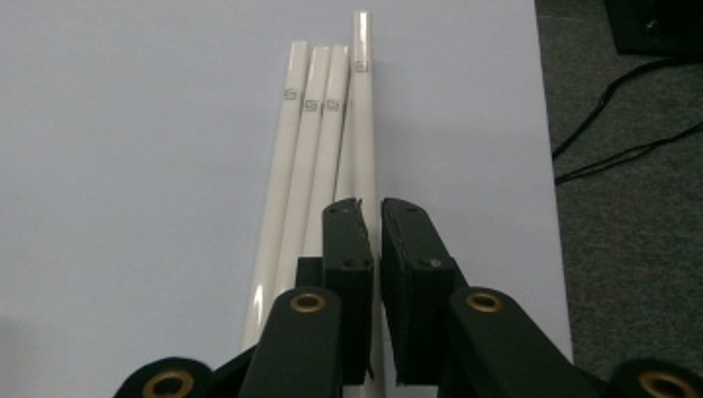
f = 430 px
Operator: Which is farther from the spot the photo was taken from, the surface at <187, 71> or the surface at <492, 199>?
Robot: surface at <187, 71>
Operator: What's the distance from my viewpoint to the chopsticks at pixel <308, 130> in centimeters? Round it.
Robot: 15
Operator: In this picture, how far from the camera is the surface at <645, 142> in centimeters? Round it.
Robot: 100
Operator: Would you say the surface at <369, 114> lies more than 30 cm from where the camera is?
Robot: No
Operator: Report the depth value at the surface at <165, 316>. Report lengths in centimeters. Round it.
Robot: 12
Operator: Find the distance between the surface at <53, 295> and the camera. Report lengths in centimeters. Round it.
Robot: 12
